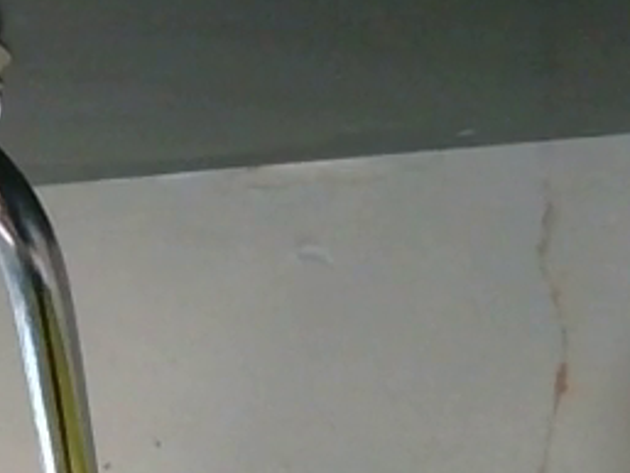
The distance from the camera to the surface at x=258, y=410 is 11.5 centimeters.
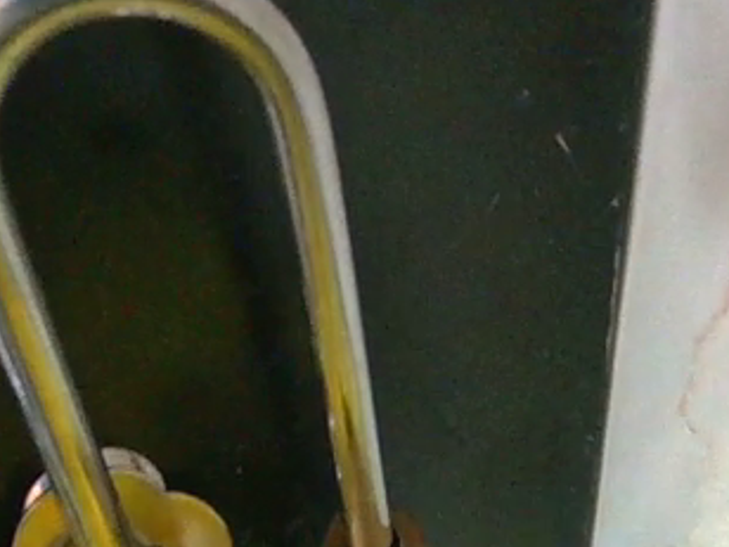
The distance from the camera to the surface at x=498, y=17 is 7.4 centimeters.
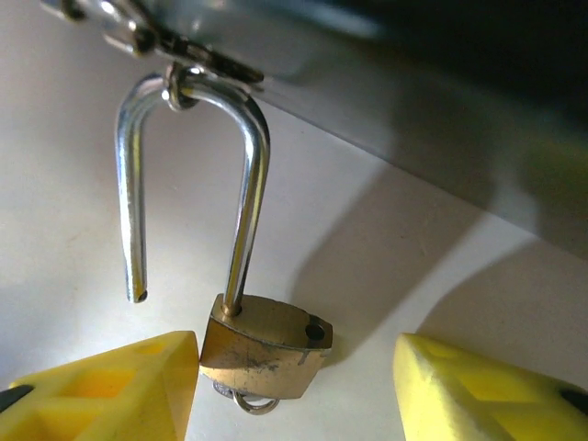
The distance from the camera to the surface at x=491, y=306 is 8.7 centimeters.
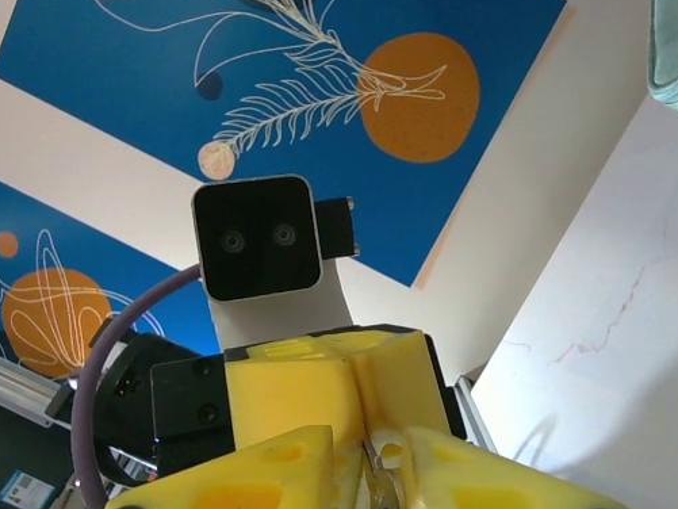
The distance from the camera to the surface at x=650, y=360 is 39.4 centimeters.
